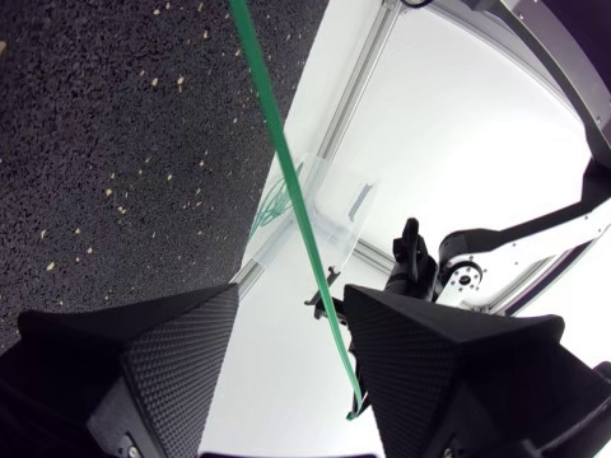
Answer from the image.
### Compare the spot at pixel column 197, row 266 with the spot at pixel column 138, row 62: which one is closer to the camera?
spot at pixel column 138, row 62

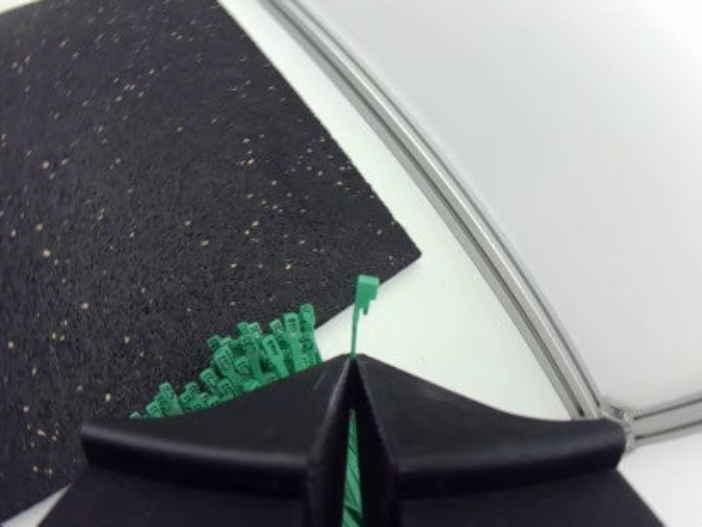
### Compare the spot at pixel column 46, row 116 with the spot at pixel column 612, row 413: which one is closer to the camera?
spot at pixel column 46, row 116

